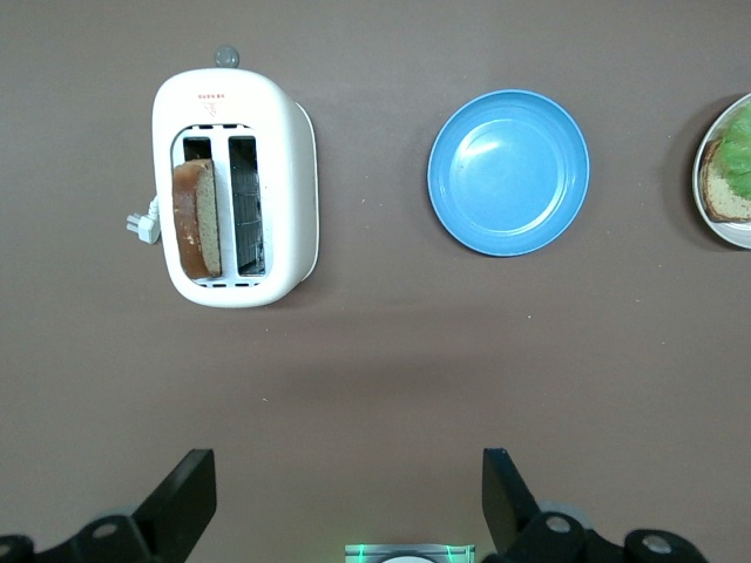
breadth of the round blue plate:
19.6 cm
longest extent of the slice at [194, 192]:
9.8 cm
